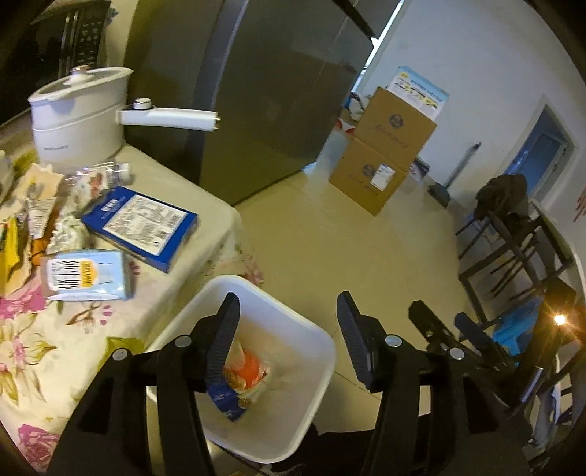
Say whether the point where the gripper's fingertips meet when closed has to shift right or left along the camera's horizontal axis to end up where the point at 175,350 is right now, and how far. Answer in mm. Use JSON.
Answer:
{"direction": "left", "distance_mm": 42}

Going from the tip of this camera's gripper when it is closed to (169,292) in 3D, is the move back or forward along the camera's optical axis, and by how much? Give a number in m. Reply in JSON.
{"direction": "forward", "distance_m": 0.106}

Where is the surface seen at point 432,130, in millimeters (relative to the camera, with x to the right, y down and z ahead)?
(642, -501, 765)

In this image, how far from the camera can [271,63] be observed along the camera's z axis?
0.399 meters

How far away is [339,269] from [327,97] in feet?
2.193

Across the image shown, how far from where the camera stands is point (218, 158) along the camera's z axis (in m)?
0.516

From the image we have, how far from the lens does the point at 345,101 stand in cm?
91.8

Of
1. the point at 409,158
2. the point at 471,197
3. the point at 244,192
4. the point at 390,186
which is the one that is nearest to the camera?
the point at 244,192

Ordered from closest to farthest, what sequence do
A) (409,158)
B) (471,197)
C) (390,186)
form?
1. (409,158)
2. (390,186)
3. (471,197)

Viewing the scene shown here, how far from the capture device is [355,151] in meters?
1.018

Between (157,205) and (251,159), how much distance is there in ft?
1.434

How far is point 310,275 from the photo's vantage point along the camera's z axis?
2.370 feet

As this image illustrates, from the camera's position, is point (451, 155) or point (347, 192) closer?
point (347, 192)

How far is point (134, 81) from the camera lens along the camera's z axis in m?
0.464

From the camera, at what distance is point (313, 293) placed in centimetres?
68.3

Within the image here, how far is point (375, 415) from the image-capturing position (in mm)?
474

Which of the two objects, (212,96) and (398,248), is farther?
(398,248)

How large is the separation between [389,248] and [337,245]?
1.033 feet

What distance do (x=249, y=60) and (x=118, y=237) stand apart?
41.0 cm

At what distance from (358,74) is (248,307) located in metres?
1.066

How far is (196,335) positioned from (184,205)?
287mm

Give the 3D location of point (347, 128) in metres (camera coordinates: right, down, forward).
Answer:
(0.607, -1.181, 2.081)

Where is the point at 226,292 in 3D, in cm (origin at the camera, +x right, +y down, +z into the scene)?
(-9.7, 7.8, 33.4)

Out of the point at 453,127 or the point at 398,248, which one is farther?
the point at 453,127

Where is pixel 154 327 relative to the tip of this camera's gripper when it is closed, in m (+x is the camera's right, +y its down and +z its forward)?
(-0.161, 0.068, 0.091)

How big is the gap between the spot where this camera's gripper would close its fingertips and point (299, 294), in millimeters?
548

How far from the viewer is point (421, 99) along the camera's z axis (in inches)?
28.30
